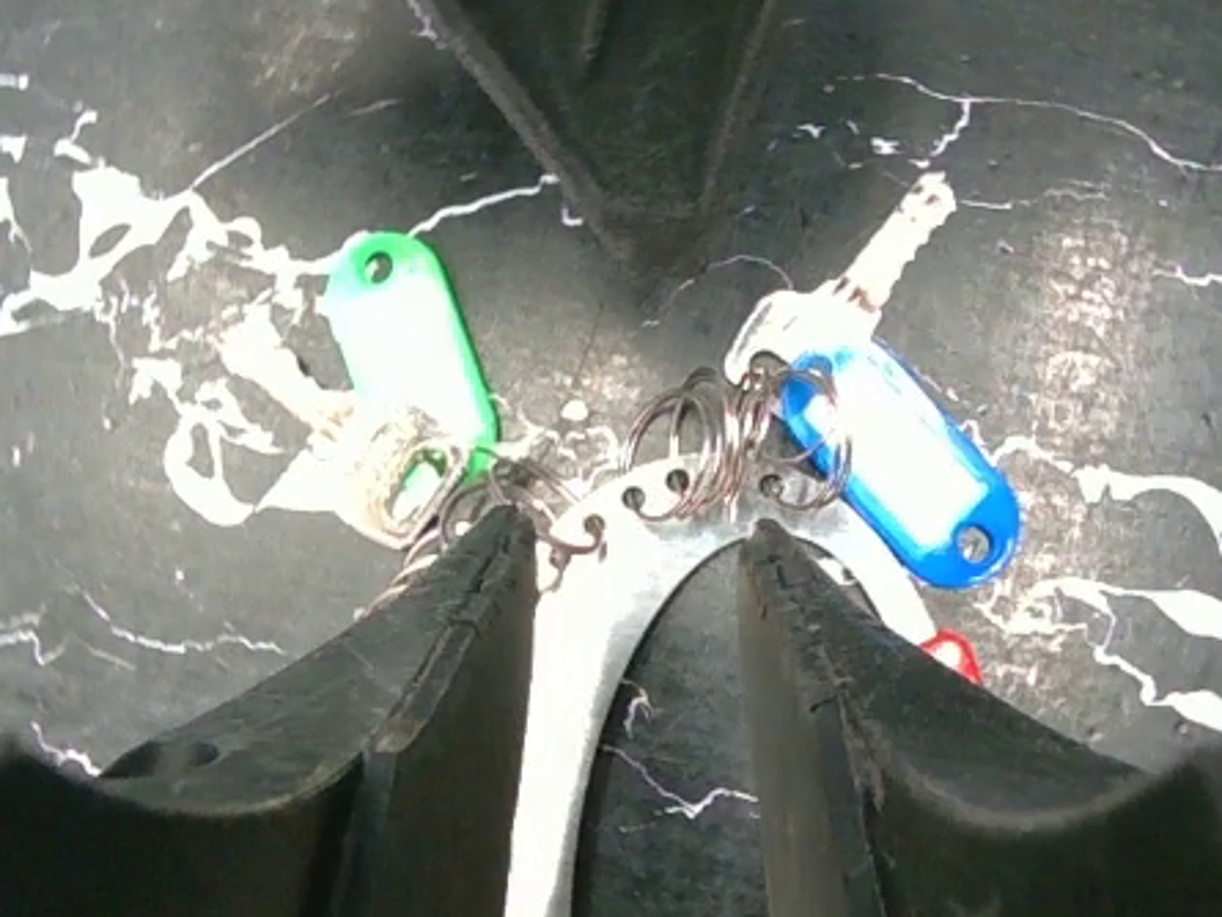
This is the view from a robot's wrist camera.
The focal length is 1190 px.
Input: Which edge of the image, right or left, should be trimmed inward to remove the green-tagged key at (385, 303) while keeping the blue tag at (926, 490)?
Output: left
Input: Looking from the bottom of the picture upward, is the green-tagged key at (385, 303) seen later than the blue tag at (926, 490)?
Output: yes
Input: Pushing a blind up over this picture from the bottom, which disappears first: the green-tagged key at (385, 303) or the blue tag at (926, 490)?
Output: the blue tag
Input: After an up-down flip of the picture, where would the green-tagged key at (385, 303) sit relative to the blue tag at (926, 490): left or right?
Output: left
